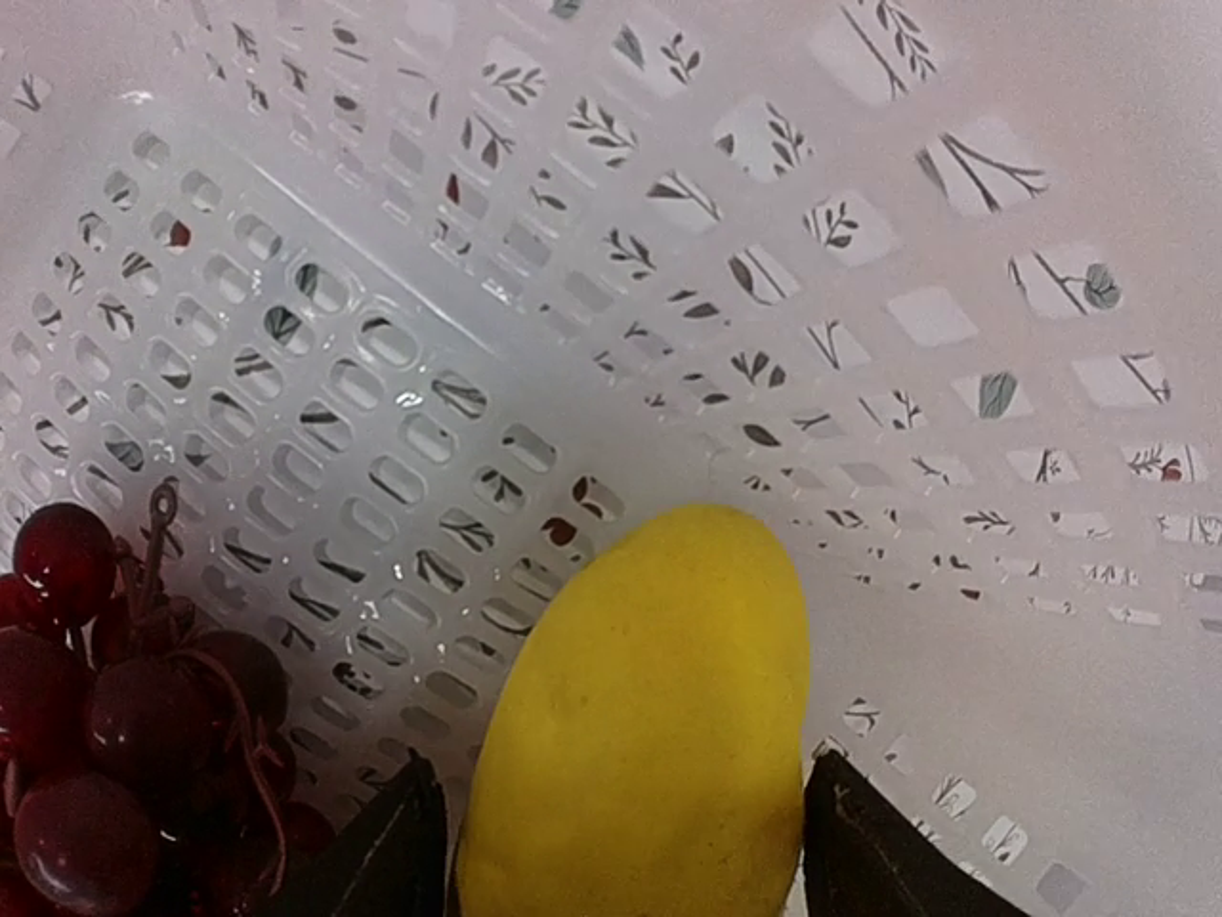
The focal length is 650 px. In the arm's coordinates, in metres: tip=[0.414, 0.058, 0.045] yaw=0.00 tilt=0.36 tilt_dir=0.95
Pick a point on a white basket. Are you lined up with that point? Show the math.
White basket: pixel (451, 287)
Going straight down, the gripper lands at: (622, 786)
Error right in the picture ≈ -0.021 m
Error up in the picture ≈ 0.079 m
Picture right, in the arm's axes = (cos(yaw), sin(yaw)) = (cos(0.00), sin(0.00)) = (1.000, 0.000)
Picture up, in the arm's axes = (-sin(yaw), cos(yaw)) = (0.000, 1.000)
Move = error right × picture right + error up × picture up = -0.021 × (1.000, 0.000) + 0.079 × (0.000, 1.000) = (-0.021, 0.079) m
Target = tip + move = (0.414, 0.058) + (-0.021, 0.079) = (0.393, 0.137) m
Length of the move = √((-0.021)² + 0.079²) = 0.082 m
Lined up (within 0.02 m)? 0.082 ≥ 0.02, so no
